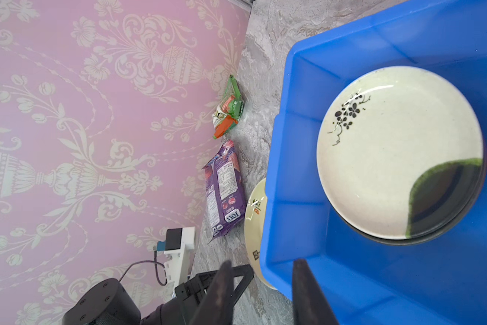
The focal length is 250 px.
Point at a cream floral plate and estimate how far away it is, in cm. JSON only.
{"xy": [394, 148], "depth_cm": 25.0}
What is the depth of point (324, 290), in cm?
23.4
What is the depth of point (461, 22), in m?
0.183
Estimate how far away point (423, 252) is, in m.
0.234
